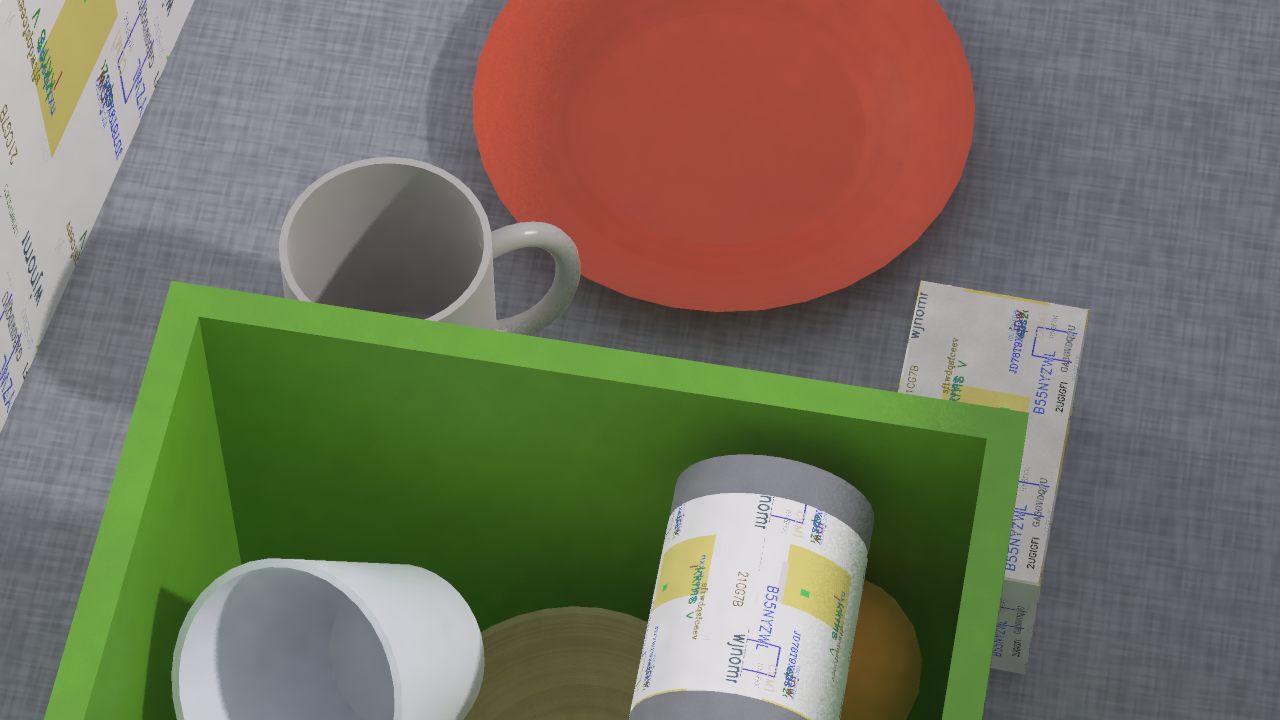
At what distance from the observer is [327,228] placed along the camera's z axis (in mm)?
1599

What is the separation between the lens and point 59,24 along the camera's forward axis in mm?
1586

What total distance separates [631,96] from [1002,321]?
224mm

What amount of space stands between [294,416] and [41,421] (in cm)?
22.3

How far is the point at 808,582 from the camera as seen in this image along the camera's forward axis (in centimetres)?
137.0

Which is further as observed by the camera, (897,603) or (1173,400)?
(1173,400)

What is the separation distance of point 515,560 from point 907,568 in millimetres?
150

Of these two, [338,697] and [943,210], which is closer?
[338,697]

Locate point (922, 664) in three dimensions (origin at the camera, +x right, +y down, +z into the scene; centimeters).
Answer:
(10.6, 11.4, 152.8)

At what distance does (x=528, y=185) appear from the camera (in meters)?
1.686

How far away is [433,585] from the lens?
56.50 inches

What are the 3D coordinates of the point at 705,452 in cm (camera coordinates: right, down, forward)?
(2.3, 3.2, 142.6)

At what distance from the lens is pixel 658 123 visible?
171.8 centimetres

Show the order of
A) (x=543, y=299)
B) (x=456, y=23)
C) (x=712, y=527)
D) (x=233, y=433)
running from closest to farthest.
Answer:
(x=712, y=527), (x=233, y=433), (x=543, y=299), (x=456, y=23)

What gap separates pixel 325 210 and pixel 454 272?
0.221 feet

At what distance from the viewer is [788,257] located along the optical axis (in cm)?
167.6

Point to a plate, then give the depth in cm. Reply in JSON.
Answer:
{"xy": [725, 138], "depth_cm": 171.4}

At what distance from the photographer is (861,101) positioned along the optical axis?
1.724 m
